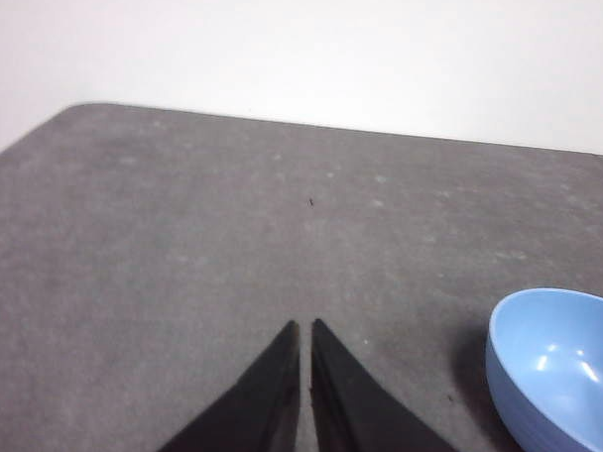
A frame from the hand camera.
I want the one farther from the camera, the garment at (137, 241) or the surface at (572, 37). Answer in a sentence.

I can't tell, because I don't see any garment.

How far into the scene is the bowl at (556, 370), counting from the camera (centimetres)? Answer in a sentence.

The camera is separated from the bowl at (556, 370) by 29.4 cm.

